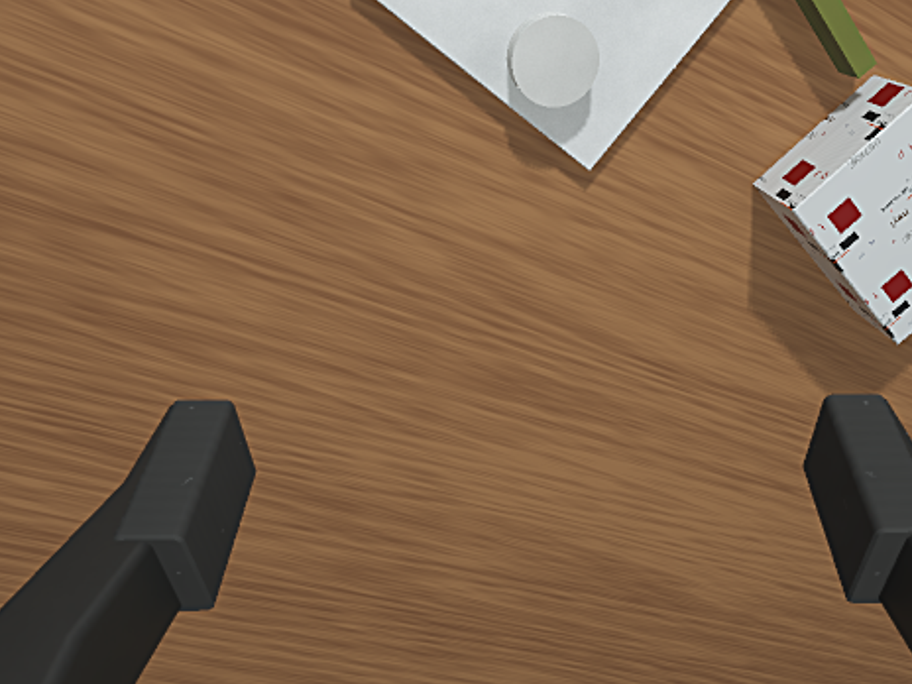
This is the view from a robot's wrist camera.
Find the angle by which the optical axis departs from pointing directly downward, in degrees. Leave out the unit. 29
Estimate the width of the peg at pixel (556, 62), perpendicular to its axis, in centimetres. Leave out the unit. 4
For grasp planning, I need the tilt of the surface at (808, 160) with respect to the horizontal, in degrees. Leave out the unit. 90
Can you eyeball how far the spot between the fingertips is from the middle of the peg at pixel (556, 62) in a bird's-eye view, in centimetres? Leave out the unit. 7
